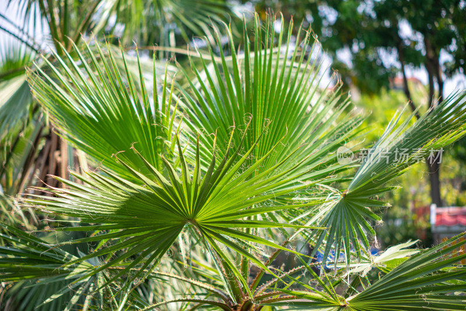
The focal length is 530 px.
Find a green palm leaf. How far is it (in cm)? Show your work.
Position in the image: (173, 208)
Endpoints: (31, 206), (313, 203)
Size in pixels = √((313 - 31)² + (206 - 203)²) = 282 px
True size ≈ 95.2 cm
Distance = focal length × true size / size in pixels = 530 × 95.2 / 282 = 178.9 cm
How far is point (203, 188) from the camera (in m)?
1.751
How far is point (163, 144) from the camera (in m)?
2.312
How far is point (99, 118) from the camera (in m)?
2.258
